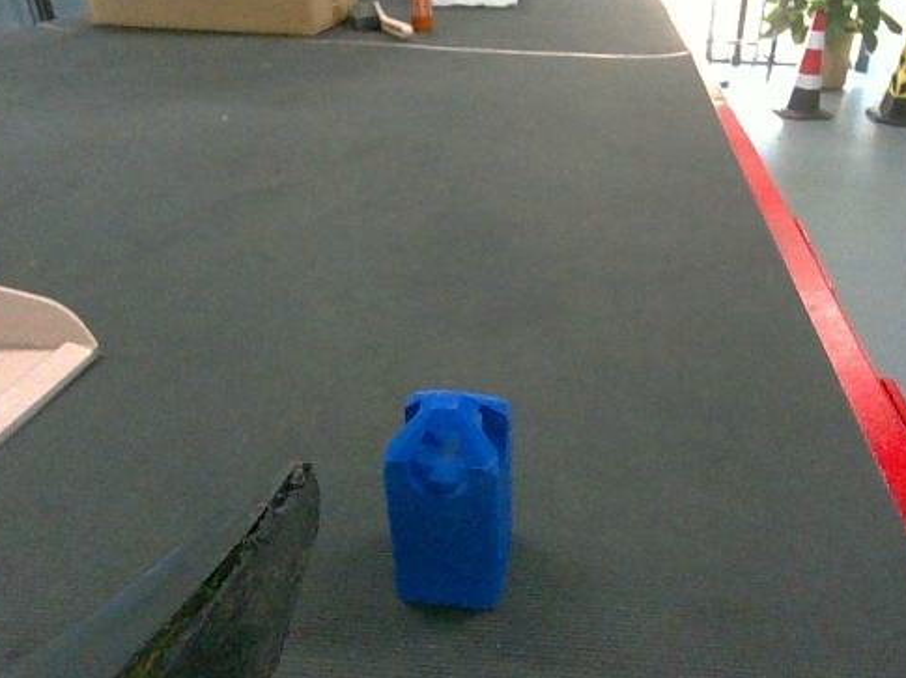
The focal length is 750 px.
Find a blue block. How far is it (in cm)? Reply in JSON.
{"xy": [449, 464], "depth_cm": 29.1}
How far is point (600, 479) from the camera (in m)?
0.398
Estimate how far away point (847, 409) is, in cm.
46.4
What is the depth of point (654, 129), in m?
0.989
